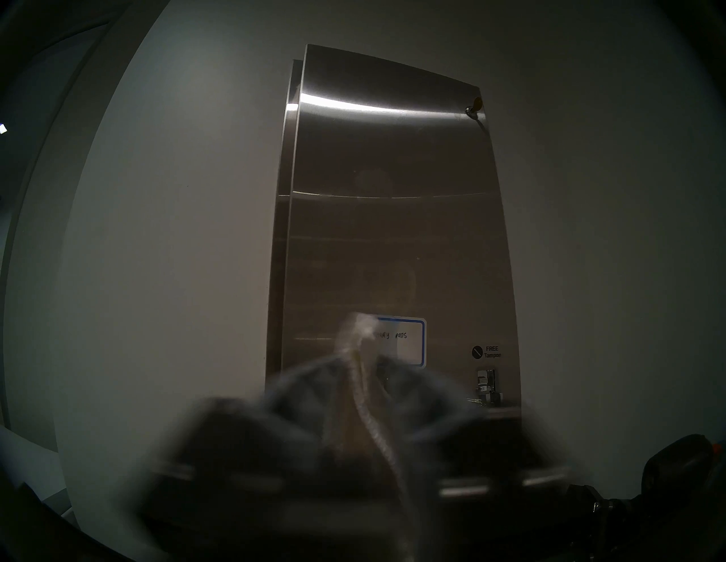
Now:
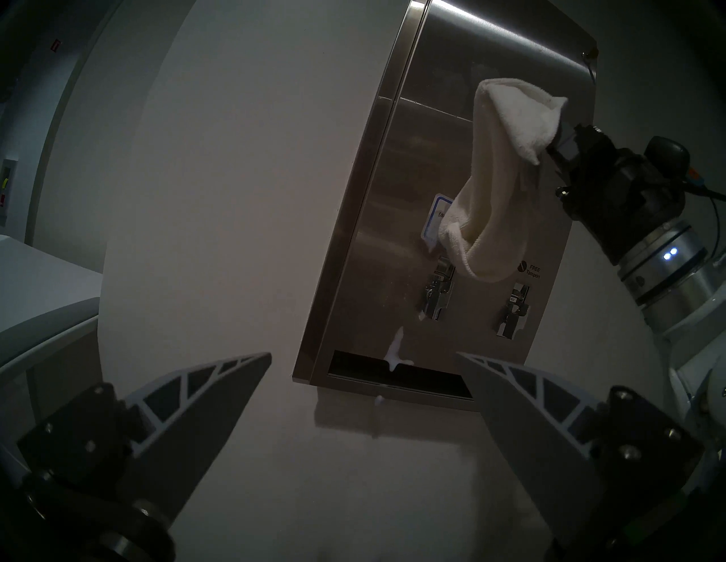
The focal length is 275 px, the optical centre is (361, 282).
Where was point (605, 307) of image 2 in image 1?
[586, 342]
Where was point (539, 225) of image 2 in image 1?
[479, 302]
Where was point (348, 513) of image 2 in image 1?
out of view
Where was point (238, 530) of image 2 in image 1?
out of view
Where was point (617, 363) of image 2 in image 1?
[621, 388]
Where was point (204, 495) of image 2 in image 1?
out of view
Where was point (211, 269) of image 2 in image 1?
[155, 450]
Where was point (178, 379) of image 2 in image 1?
on the gripper
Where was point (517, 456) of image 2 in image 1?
on the gripper
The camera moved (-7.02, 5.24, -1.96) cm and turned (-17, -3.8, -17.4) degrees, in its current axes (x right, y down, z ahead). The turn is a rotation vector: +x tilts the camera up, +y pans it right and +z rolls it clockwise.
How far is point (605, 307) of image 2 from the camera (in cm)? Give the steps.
In image 1: (586, 342)
Lens distortion: too large to triangulate
Estimated depth ≈ 49.2 cm
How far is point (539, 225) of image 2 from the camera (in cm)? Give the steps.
In image 1: (479, 302)
Lens distortion: too large to triangulate
Estimated depth ≈ 36.2 cm
